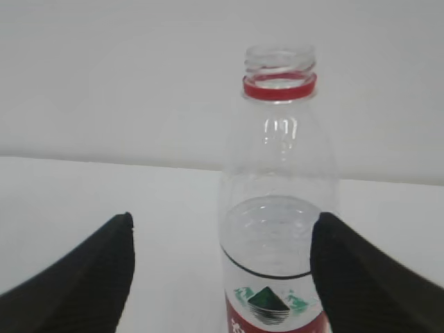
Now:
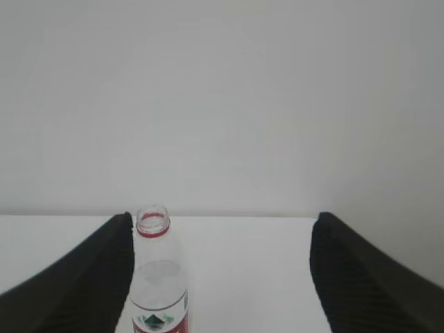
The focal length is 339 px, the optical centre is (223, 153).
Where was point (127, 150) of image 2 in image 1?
[228, 76]
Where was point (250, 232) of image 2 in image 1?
[409, 202]
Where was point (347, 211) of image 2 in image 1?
out of view
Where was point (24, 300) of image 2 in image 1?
on the gripper
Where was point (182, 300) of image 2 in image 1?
hidden
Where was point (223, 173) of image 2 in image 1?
[364, 111]
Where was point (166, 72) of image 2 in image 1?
out of view
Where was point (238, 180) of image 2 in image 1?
[390, 122]
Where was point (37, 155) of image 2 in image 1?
[122, 86]
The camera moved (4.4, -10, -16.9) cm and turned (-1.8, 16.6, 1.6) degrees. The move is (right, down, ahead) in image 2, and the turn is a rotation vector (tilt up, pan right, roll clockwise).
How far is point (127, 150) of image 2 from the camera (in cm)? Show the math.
Same point in image 1: (228, 76)
Lens distortion: small
Without the rotation = (228, 76) rotated by (1.8, -16.6, -1.6) degrees = (125, 63)
Parallax in y = 63 - 150 = -87 px
Pixels from centre = 63 - 153 = -90 px
Depth = (focal length × move down - pixels from centre × move ahead) / parallax = (339 × (-10) - (-90) × (-16.9)) / (-87) = (-3390 - 1521) / (-87) = -4911 / (-87) = 56.4 cm
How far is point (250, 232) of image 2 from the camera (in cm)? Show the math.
Same point in image 1: (409, 202)
Lens distortion: small
Without the rotation = (409, 202) rotated by (1.8, -16.6, -1.6) degrees = (297, 183)
Parallax in y = 183 - 232 = -49 px
Pixels from centre = 183 - 153 = 30 px
Depth = (focal length × move down - pixels from centre × move ahead) / parallax = (339 × (-10) - 30 × (-16.9)) / (-49) = (-3390 - (-507)) / (-49) = -2883 / (-49) = 58.8 cm
